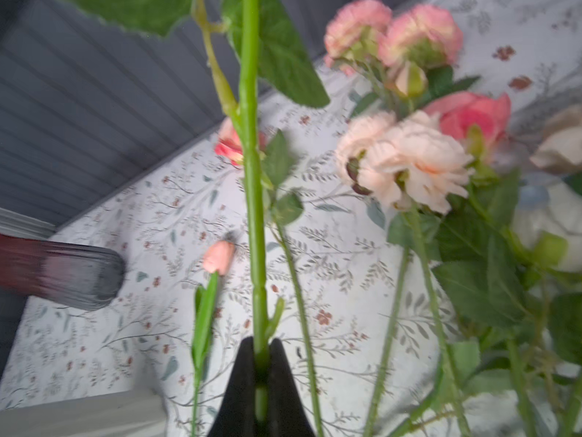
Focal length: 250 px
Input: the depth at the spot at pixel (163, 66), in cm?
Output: 37.7 centimetres
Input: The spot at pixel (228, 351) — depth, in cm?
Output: 28.6 centimetres
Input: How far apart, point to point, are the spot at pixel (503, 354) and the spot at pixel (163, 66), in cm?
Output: 51.4 centimetres
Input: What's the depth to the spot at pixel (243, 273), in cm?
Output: 31.4 centimetres
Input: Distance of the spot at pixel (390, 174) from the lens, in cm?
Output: 20.3 centimetres
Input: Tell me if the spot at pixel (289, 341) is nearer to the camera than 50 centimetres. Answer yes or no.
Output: Yes
